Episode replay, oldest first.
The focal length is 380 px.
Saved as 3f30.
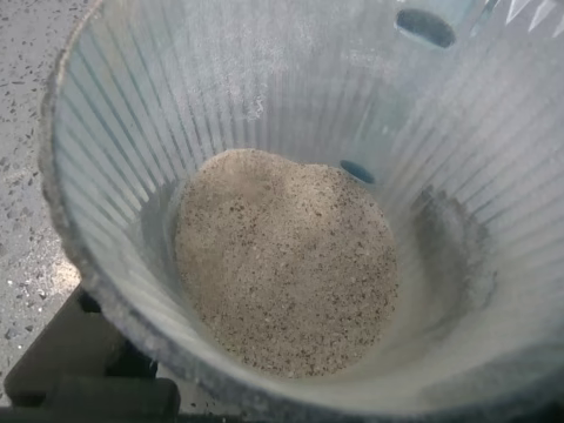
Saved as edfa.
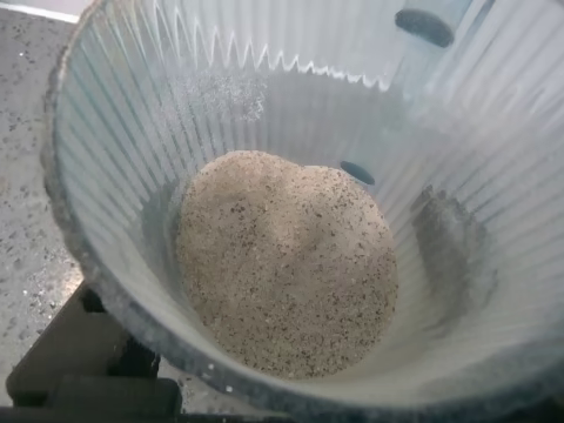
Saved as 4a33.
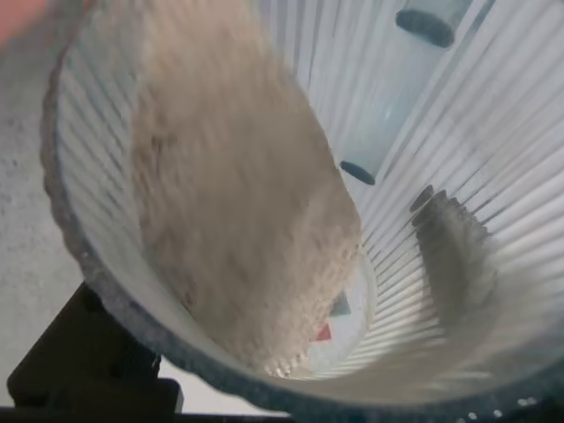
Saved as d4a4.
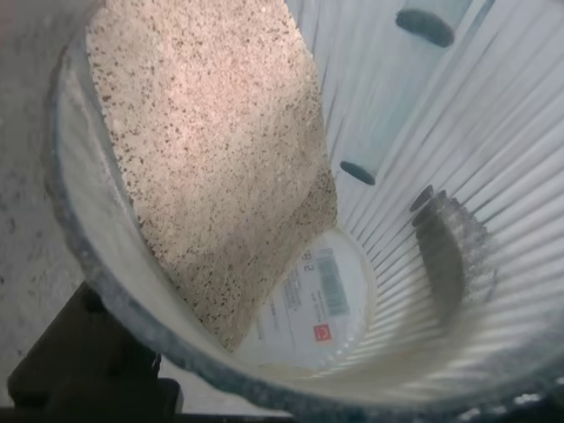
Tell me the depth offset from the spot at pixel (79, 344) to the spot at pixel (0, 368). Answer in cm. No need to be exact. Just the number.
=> 10
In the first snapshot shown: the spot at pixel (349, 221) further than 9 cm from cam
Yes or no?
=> Yes.
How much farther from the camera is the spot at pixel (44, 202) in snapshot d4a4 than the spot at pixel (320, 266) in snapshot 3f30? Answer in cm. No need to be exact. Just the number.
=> 4
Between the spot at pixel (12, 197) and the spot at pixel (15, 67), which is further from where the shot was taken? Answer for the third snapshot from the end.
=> spot at pixel (15, 67)
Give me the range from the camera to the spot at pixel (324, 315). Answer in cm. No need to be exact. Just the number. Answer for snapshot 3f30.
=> 14
